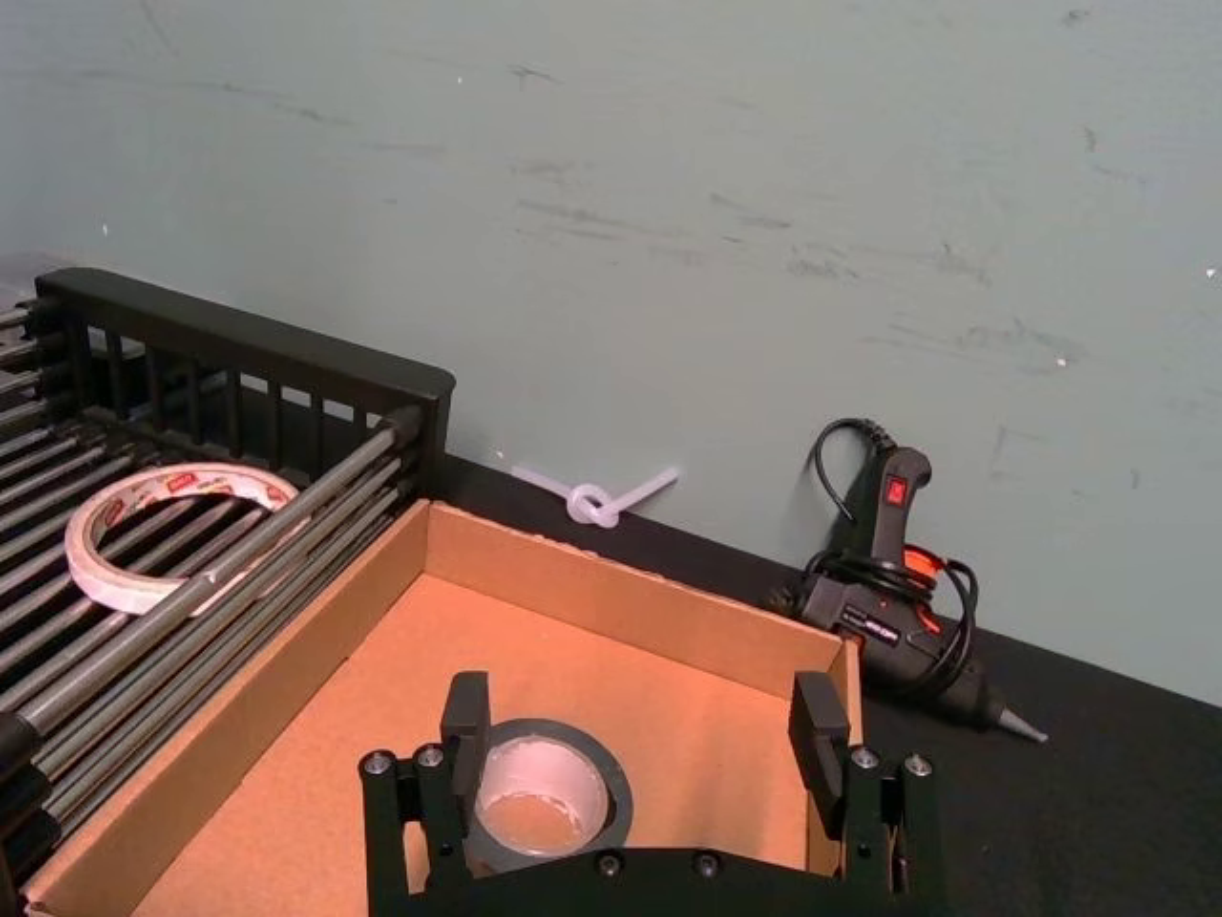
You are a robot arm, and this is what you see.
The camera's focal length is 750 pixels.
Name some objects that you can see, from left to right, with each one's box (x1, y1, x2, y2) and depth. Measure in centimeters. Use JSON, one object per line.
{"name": "metal dish rack", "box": [0, 267, 454, 917], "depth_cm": 39.6}
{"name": "cardboard box", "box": [27, 502, 861, 917], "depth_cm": 23.9}
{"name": "white tape roll", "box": [65, 462, 298, 613], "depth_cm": 27.9}
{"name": "white plastic knot", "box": [510, 466, 680, 529], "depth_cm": 42.2}

